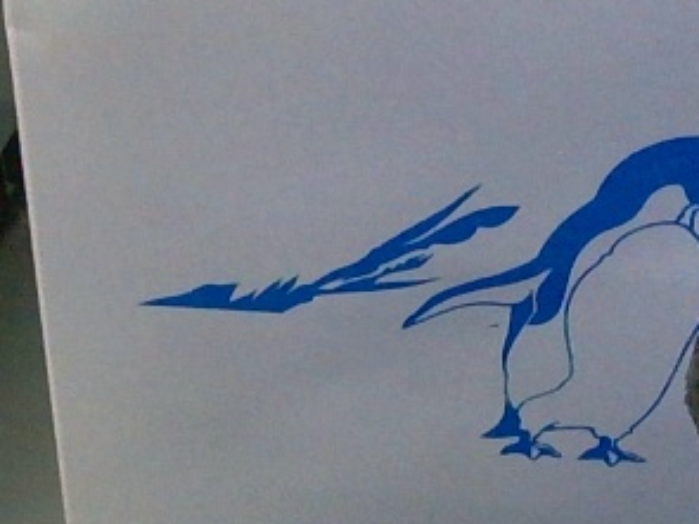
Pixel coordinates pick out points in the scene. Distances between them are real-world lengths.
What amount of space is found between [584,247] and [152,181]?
12.8 centimetres

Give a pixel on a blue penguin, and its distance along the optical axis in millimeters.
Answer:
(624, 309), 304 millimeters

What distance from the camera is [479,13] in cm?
23.8

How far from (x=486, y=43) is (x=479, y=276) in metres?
0.078

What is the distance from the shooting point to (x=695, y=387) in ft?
0.354

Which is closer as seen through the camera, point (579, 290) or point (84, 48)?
point (84, 48)

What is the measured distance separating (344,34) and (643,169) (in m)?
0.092

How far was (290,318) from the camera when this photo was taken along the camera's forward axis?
303 millimetres

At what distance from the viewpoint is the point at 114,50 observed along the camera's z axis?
24.4cm

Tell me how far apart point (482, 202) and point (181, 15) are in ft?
0.332

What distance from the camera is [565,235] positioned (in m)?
0.284

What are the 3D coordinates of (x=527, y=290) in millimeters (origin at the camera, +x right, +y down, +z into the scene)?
(53, 8, 296)

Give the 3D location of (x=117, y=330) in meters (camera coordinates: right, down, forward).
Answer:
(-0.077, 0.023, 0.311)

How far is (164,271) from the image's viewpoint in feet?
0.968

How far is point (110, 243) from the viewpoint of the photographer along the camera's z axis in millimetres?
289

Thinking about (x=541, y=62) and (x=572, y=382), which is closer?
(x=541, y=62)

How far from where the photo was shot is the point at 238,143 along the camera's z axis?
264 millimetres
